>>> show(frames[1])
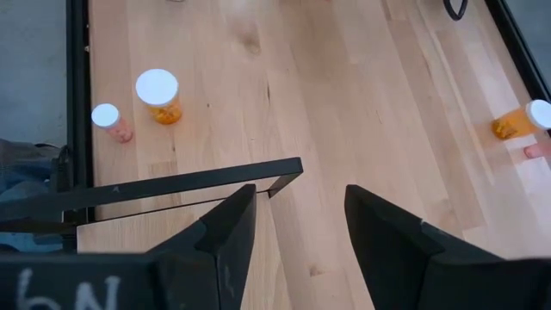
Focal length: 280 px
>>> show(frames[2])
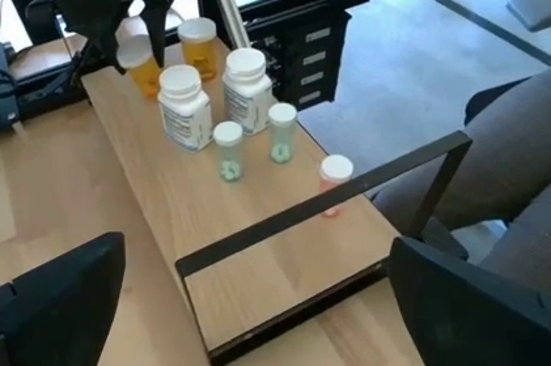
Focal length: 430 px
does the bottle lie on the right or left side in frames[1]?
Left
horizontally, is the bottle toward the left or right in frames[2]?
Left
